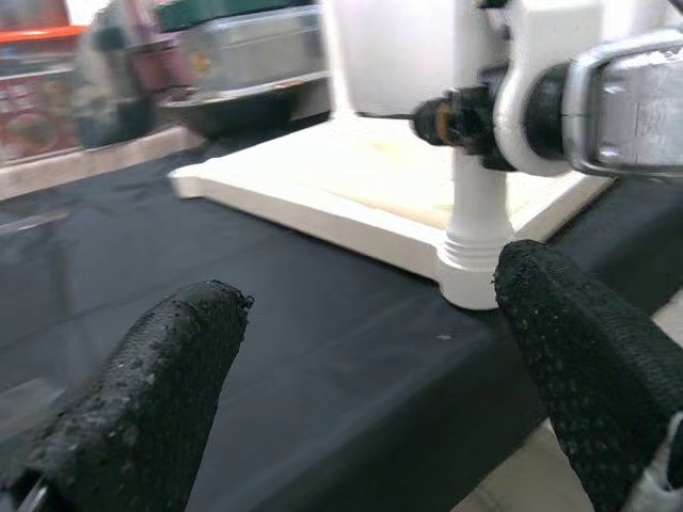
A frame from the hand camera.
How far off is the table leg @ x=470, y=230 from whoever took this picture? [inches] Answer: 10.8 in.
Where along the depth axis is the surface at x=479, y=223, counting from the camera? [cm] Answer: 27.0 cm.
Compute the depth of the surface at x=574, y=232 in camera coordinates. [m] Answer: 0.368 m.
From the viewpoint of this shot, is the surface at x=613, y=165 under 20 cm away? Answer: Yes.
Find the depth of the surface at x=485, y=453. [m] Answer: 0.274 m.
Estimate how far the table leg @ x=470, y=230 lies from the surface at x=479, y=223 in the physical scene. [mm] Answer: 8 mm.
